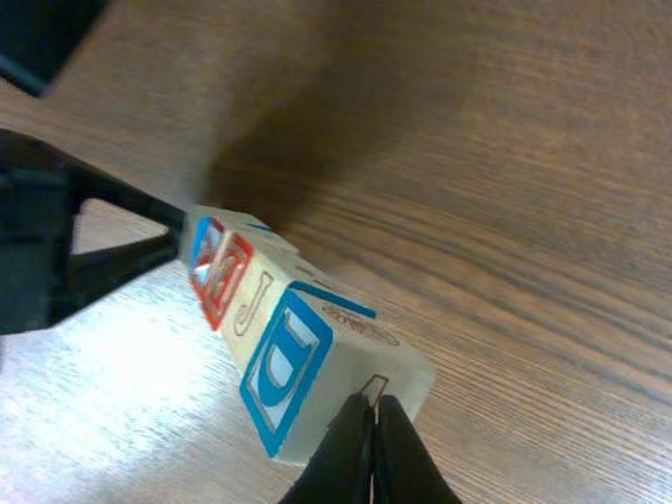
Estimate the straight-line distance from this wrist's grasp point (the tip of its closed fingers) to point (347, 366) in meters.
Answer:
0.011

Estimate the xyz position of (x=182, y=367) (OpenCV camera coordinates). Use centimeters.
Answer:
(-8.4, 6.4, 25.6)

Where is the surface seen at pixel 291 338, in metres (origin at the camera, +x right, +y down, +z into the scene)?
(-0.010, 0.021, 0.112)

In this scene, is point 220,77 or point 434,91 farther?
point 220,77

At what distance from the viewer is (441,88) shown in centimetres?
19.0

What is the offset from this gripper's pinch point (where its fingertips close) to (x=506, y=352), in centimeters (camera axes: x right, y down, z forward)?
(6.4, 0.7, 9.0)

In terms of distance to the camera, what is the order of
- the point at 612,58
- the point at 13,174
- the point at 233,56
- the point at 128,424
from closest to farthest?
the point at 13,174, the point at 612,58, the point at 233,56, the point at 128,424

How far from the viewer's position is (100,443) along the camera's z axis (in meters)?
0.287

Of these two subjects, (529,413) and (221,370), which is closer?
(529,413)

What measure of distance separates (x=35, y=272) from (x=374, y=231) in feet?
0.415

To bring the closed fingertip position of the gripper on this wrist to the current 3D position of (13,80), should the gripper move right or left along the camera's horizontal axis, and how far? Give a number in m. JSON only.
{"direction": "left", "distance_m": 0.105}

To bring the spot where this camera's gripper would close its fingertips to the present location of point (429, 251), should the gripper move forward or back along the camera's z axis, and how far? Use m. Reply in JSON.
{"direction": "forward", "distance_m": 0.101}

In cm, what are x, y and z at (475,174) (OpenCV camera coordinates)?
(5.8, -3.2, 18.6)

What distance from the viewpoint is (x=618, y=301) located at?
16.6 centimetres

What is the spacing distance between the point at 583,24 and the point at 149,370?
27.3 cm

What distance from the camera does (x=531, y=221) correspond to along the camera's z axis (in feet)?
0.582

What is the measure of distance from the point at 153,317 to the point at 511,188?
20.2 cm

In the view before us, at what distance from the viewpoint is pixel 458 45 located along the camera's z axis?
0.609ft

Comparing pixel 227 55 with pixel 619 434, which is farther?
pixel 227 55

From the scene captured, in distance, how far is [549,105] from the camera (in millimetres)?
172

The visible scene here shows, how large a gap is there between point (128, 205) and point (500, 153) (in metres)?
0.154

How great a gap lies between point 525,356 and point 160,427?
8.06 inches

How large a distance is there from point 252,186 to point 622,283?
17.0 cm

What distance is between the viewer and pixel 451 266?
0.192 metres

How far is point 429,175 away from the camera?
0.194 meters

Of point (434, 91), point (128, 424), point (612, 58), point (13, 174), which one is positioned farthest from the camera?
point (128, 424)

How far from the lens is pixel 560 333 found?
0.175m
